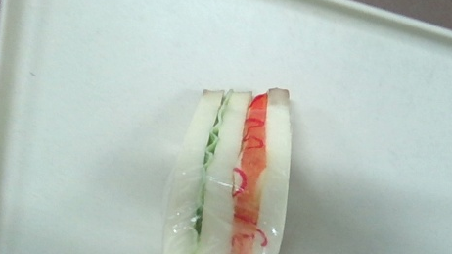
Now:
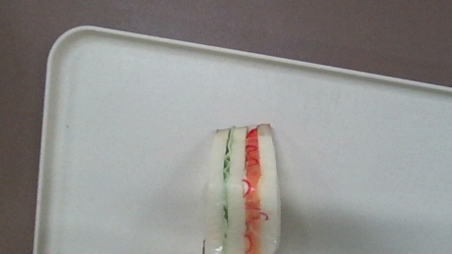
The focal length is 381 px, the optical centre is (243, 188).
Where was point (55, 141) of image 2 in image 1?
[12, 94]
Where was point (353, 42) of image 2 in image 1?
out of view
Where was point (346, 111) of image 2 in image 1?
[439, 95]
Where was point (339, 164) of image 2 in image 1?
[416, 170]
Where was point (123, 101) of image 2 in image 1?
[116, 45]
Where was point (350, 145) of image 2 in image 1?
[436, 145]
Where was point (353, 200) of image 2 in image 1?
[427, 222]
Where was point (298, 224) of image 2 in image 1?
[346, 246]
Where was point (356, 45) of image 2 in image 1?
out of view
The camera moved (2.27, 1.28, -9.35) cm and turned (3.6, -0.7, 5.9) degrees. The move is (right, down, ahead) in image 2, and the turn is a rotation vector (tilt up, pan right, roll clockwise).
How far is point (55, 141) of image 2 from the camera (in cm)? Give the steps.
Same point in image 1: (12, 94)
Lens distortion: small
Without the rotation = (12, 94) rotated by (-3.6, 0.7, -5.9) degrees = (14, 143)
Parallax in x = 14 − 55 = -41 px
Pixels from centre = 14 − 243 = -229 px
Depth = (focal length × move right − pixels from centre × move ahead) / parallax = (381 × 2.27 − (-229) × (-9.35)) / (-41) = (864.87 − 2141.15) / (-41) = -1276.28 / (-41) = 31.1 cm
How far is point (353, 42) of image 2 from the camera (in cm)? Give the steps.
Same point in image 1: out of view, so can't triangulate
Depth ≈ 29.7 cm
